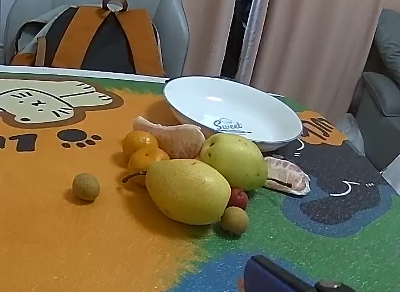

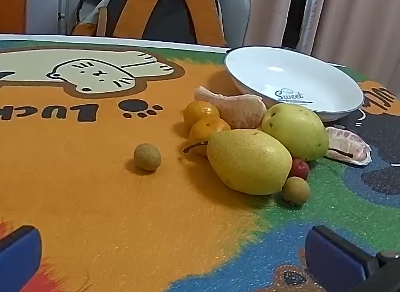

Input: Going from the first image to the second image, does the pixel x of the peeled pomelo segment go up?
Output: yes
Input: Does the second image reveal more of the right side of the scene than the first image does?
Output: no
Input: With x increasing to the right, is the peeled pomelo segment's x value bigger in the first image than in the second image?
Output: no
